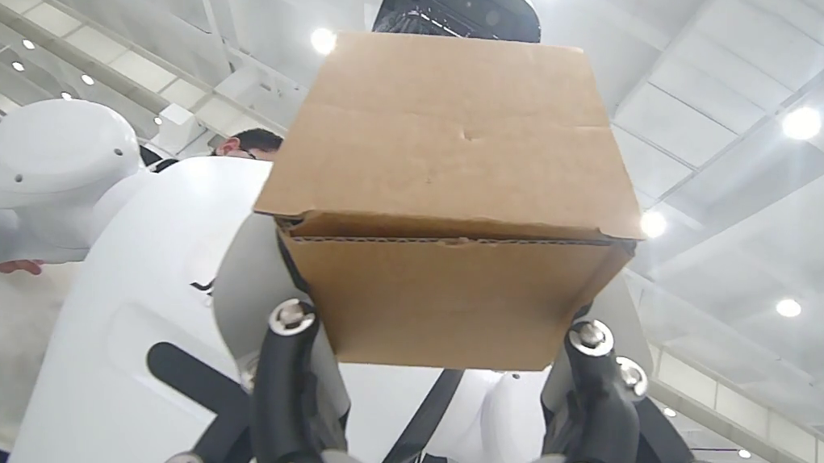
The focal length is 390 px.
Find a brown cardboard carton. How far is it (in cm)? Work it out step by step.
Position in the image: (449, 192)
Edges: (262, 191), (639, 213)
Span in the image = sqrt((639 - 262)^2 + (213 - 191)^2) = 378 px
Actual span: about 8.1 cm
Depth = focal length * actual span / span in the image = 390 * 8.1 / 378 = 8.4 cm
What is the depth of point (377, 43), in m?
0.118
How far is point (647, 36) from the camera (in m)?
3.550
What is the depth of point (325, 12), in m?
4.544
